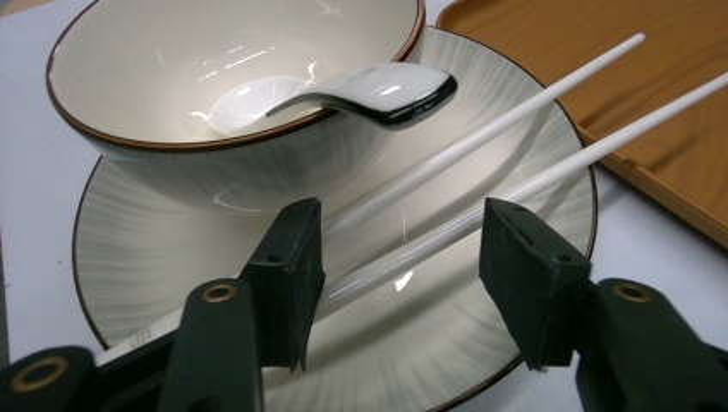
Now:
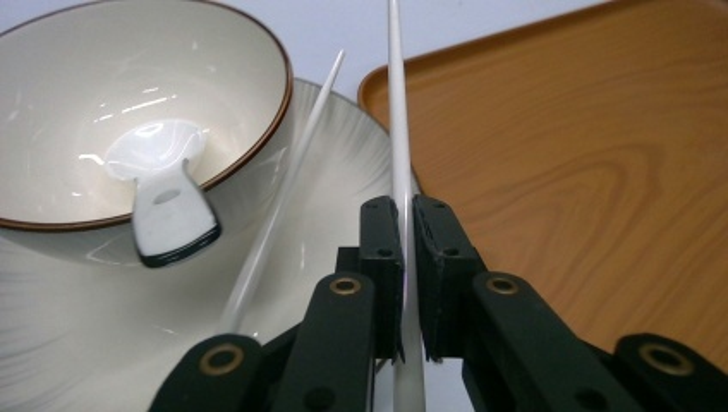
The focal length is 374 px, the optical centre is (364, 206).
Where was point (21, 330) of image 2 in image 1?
[167, 302]
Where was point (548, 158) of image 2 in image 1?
[660, 60]
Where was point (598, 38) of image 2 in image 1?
out of view
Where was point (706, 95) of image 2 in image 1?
out of view
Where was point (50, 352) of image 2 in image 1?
hidden
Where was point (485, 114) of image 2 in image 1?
[573, 31]
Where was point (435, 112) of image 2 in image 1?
[519, 38]
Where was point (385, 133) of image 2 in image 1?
[492, 50]
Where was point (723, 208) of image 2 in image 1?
out of view
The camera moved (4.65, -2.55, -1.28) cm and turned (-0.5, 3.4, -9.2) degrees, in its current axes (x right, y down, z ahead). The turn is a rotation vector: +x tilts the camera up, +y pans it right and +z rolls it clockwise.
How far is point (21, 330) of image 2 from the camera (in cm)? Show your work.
Match in image 1: (167, 302)
Lens distortion: small
With the camera's turn undone = (167, 302) rotated by (0.5, -3.4, 9.2) degrees = (125, 266)
Shift in x = 125 - 21 = 104 px
Pixels from centre = 125 - 364 = -239 px
Depth = (focal length * move right - pixels from centre * move ahead) / shift = (374 * 4.65 - (-239) * (-1.28)) / 104 = (1739.1 - 305.92) / 104 = 1433.18 / 104 = 13.8 cm
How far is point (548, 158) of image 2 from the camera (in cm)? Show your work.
Match in image 1: (660, 60)
Lens distortion: small
With the camera's turn undone = (660, 60) rotated by (0.5, -3.4, 9.2) degrees = (645, 108)
Shift in x = 645 - 548 = 97 px
Pixels from centre = 645 - 364 = 281 px
Depth = (focal length * move right - pixels from centre * move ahead) / shift = (374 * 4.65 - 281 * (-1.28)) / 97 = (1739.1 - (-359.68)) / 97 = 2098.78 / 97 = 21.6 cm
